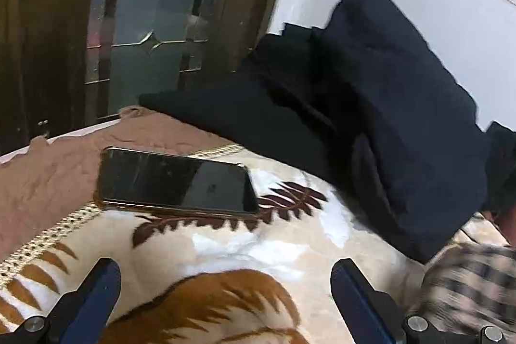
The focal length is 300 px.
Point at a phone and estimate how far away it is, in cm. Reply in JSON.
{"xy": [134, 180], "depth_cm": 26.8}
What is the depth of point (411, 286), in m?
0.259
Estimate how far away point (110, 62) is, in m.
0.662
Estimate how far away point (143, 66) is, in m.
0.737
